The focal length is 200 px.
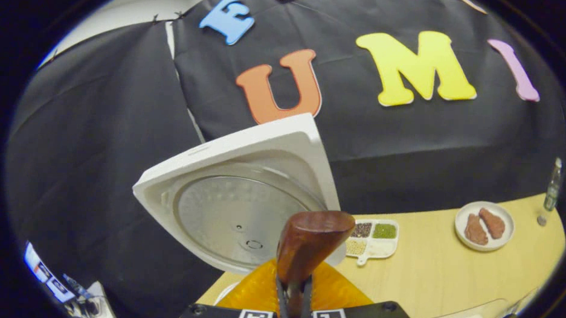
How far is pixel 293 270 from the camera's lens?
0.084 m

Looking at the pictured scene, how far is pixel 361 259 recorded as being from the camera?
0.389m

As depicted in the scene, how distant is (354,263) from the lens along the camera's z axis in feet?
1.289

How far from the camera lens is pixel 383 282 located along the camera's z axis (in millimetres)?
300

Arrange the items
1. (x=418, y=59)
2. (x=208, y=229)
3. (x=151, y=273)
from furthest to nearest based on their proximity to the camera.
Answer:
(x=151, y=273) > (x=418, y=59) > (x=208, y=229)

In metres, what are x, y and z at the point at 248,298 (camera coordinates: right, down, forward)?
(-0.020, 0.083, 0.075)

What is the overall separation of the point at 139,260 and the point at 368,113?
1.256m

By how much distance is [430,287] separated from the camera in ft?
0.717

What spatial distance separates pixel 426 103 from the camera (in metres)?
0.465

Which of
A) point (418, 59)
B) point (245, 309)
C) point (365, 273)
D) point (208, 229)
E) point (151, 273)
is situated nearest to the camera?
point (245, 309)

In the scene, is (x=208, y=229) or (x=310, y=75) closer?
(x=208, y=229)

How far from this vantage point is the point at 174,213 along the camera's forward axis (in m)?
0.182

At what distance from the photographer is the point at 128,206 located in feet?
2.182

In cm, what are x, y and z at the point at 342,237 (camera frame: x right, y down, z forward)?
(2.4, 3.6, 7.0)

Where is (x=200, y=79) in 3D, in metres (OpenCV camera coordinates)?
(-0.350, -0.393, 0.701)

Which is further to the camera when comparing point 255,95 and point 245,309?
point 255,95

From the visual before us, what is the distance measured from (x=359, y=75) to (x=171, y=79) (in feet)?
2.466

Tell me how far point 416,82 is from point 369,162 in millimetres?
358

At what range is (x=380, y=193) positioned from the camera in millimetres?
601

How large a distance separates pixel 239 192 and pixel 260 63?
66.6cm

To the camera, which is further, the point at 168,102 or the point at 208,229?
the point at 168,102

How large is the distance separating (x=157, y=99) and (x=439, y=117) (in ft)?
3.530

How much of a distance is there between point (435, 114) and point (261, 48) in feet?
2.185
